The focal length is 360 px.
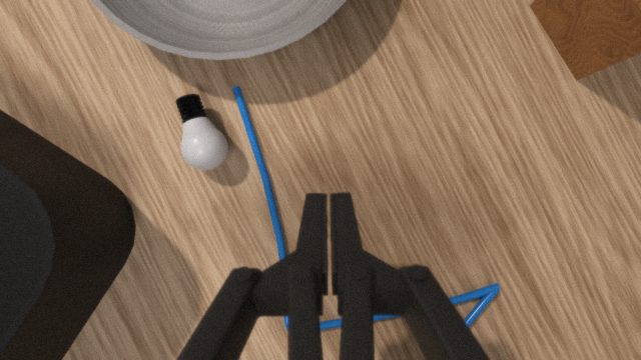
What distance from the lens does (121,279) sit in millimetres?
181

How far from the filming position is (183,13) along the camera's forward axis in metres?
0.178

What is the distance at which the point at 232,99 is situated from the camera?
0.604 ft

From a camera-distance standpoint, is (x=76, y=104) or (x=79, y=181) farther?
(x=76, y=104)

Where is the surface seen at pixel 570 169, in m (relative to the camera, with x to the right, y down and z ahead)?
(0.129, -0.005, 0.185)

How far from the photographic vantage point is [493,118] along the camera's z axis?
0.608 ft

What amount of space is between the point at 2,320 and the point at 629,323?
315 mm

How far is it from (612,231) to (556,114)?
67 millimetres

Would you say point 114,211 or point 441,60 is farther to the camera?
point 441,60

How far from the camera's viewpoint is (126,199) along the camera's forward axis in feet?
0.595

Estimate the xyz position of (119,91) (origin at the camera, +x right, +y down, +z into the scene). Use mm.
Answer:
(-103, -45, 183)

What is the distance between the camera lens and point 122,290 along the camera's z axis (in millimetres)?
181

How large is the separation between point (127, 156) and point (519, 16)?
8.48 inches

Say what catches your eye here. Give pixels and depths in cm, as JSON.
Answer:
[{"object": "bulb", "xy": [199, 135], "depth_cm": 16.3}]

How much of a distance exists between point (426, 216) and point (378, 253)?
31 mm

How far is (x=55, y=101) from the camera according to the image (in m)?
0.183

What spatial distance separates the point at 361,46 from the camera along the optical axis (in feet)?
0.609
